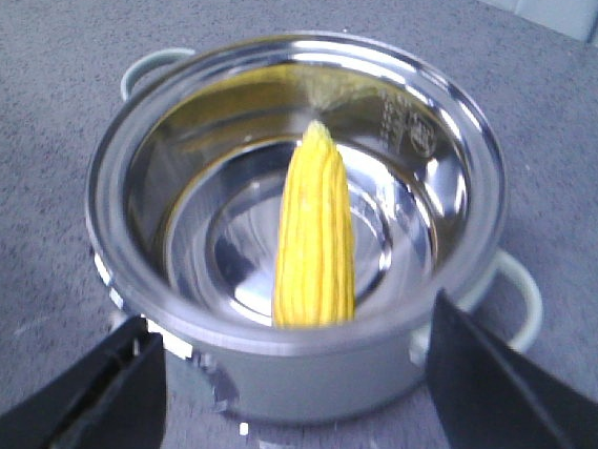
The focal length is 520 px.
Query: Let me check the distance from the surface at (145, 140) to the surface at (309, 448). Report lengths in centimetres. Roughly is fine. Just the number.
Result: 22
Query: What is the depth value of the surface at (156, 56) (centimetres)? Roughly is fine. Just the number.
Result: 36
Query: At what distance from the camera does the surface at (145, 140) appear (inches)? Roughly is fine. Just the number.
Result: 13
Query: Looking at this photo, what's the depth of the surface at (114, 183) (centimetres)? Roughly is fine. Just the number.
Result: 29
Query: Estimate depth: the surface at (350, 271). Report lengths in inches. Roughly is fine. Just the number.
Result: 12
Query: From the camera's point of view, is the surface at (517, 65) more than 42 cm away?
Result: yes
